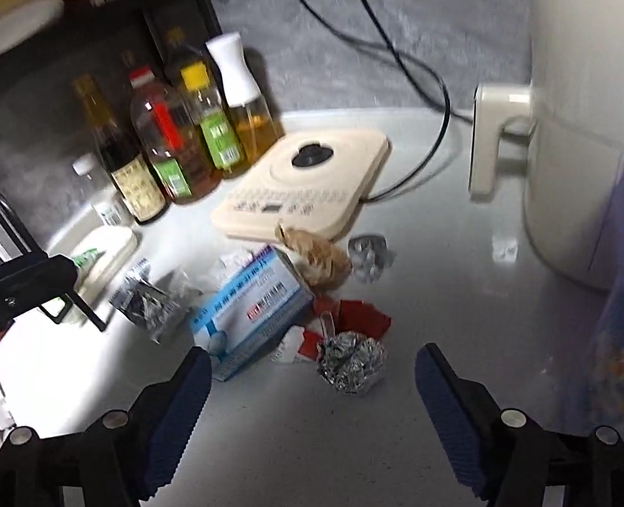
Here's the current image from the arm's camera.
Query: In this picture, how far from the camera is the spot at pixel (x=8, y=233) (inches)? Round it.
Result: It's about 15 inches away.
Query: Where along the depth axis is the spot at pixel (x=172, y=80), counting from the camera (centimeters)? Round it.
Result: It's 45 centimeters away.
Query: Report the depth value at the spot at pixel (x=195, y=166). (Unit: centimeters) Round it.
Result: Roughly 49 centimeters.
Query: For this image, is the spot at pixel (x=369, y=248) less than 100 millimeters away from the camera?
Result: no
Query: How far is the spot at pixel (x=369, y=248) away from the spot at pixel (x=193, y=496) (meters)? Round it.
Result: Estimated: 0.24 meters.
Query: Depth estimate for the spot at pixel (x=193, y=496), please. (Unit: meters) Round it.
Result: Around 0.20 meters.
